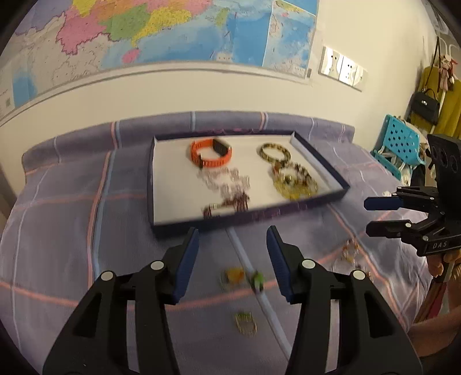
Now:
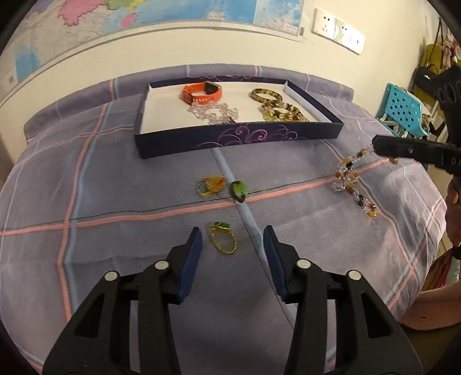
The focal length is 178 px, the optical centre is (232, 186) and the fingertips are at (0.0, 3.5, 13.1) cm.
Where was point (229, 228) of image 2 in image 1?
[250, 316]
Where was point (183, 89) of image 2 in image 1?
[190, 145]
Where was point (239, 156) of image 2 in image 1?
[255, 240]
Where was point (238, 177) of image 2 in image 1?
[256, 266]
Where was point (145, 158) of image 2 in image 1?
[160, 239]
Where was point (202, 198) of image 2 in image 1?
[224, 288]
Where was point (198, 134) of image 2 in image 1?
[215, 222]
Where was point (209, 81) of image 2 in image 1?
[217, 137]
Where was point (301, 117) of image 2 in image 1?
[309, 181]
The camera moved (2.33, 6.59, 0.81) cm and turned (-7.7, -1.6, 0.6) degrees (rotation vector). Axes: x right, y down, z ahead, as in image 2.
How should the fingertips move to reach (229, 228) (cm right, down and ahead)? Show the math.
Same point in image 1: (250, 316)
Lens distortion: too large to triangulate
Depth ≈ 13.6 cm
Right of the camera = (x - centre x) · depth / focal length = (229 - 232) · 13.6 / 178 = -0.2 cm
Down from the camera = (y - centre y) · depth / focal length = (228 - 186) · 13.6 / 178 = 3.2 cm
From the fingertips = (right, down, depth) - fingertips = (-0.2, 3.2, 13.6) - (0.0, 3.5, 13.1) = (-0.2, -0.3, 0.5) cm
Between the fingers? maybe
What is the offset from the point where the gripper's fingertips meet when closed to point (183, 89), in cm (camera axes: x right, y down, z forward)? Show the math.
Same point in image 1: (190, 145)
Lens distortion: too large to triangulate
Depth ≈ 26.3 cm
Right of the camera ≈ -8.4 cm
Down from the camera ≈ -16.5 cm
From the fingertips = (right, down, depth) - fingertips = (-8.4, -16.5, 26.3) - (0.0, 3.5, 13.1) = (-8.4, -20.0, 13.2) cm
Between the fingers? no
